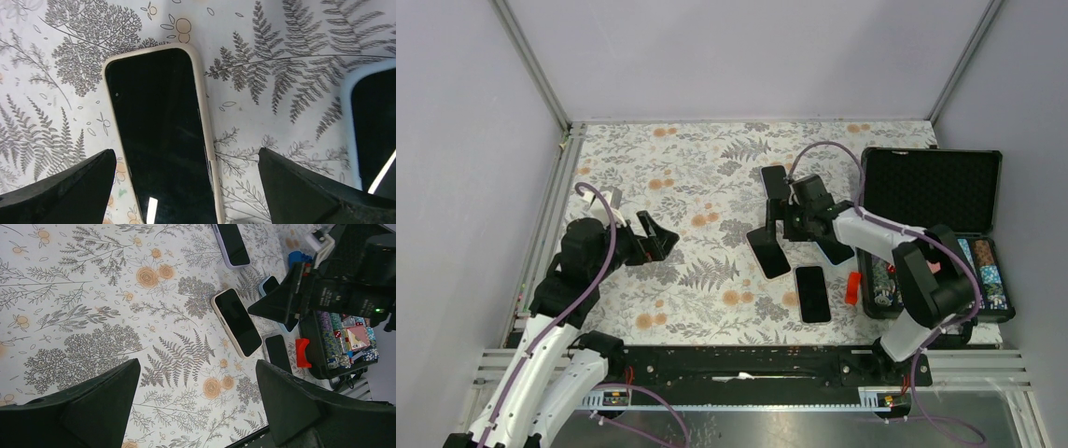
The beige case @ [162, 138] — depth?
Answer:
about 7.2 inches
The point at [292, 145] — depth?
Answer:
about 6.6 inches
The point at [251, 135] — depth?
Answer:
about 6.9 inches
